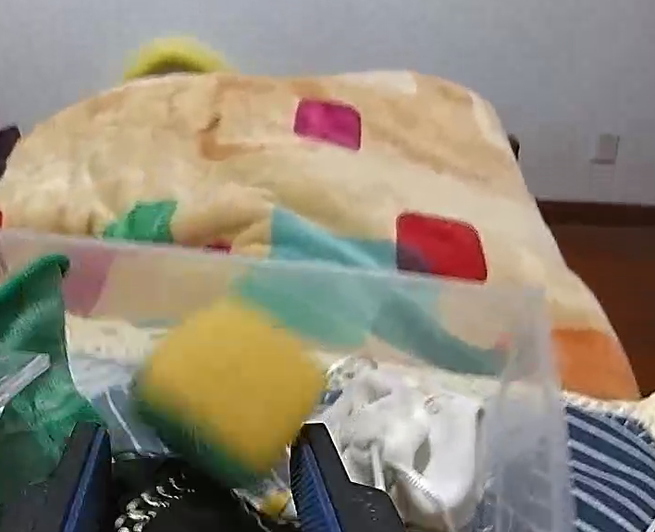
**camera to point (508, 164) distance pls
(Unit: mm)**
717 millimetres.

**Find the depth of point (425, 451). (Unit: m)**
I'd estimate 0.155 metres.

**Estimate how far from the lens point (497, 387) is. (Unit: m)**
0.236 metres, roughly.

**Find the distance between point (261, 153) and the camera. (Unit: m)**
Roughly 0.626 metres.

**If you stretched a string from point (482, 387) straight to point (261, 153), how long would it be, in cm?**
44.5 centimetres or so.

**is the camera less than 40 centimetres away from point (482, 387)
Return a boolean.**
True

